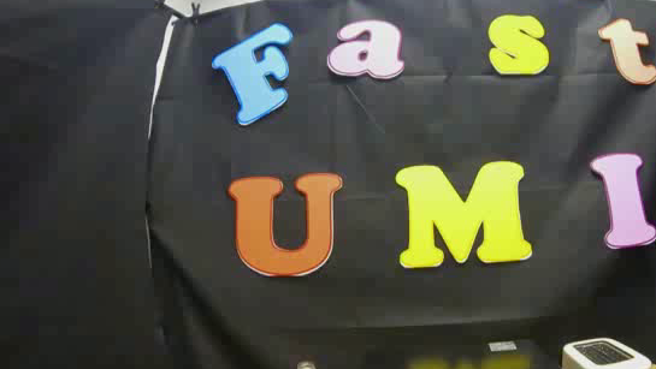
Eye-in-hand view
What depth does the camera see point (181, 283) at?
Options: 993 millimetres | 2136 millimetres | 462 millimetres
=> 993 millimetres
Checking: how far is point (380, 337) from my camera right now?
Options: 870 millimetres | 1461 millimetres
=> 870 millimetres
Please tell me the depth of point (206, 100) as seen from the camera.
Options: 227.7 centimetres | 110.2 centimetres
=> 110.2 centimetres
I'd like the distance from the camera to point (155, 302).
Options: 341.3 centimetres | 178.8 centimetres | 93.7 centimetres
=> 93.7 centimetres
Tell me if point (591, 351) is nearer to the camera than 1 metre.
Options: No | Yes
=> Yes
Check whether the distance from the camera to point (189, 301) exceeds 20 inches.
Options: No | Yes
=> Yes
